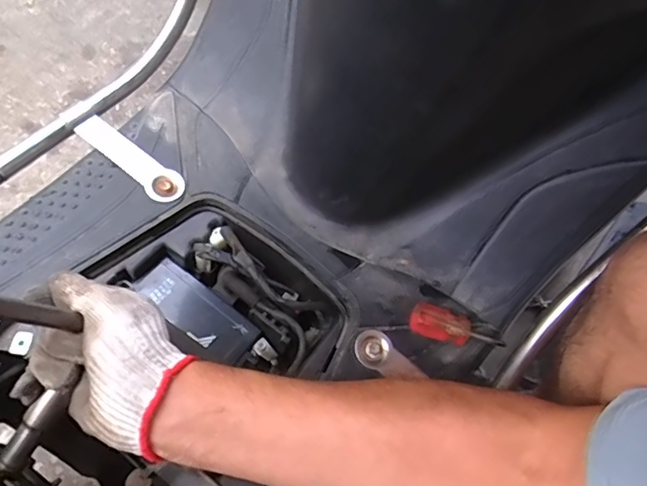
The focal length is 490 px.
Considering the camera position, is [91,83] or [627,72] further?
[91,83]

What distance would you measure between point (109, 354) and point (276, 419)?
0.109m

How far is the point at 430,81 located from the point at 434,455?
0.722 feet

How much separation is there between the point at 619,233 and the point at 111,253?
2.484 ft

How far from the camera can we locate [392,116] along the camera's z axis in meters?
0.321

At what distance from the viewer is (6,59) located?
87.2 centimetres

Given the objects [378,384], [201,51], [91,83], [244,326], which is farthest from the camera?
[91,83]

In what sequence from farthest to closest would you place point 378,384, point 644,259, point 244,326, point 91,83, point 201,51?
point 91,83 > point 201,51 > point 244,326 > point 378,384 > point 644,259

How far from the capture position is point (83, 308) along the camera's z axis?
0.322 m

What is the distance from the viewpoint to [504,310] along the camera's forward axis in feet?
1.490

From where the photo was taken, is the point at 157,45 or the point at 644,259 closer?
the point at 644,259

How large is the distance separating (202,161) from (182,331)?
16.2 cm

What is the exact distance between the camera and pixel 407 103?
1.003 feet

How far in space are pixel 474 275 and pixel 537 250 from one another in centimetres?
5.9

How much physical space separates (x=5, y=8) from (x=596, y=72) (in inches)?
40.13

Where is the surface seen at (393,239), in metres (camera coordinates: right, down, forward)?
(0.065, -0.003, 0.458)

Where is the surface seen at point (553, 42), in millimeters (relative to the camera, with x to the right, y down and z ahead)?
(147, -129, 315)

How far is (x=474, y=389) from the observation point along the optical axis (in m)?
0.323

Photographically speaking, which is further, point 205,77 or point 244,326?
point 205,77

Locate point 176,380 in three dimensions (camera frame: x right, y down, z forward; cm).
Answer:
(-9.0, 8.5, 30.3)

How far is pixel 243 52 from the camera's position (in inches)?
18.66

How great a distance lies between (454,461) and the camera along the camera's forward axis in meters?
0.293

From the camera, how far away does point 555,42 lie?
0.316 metres
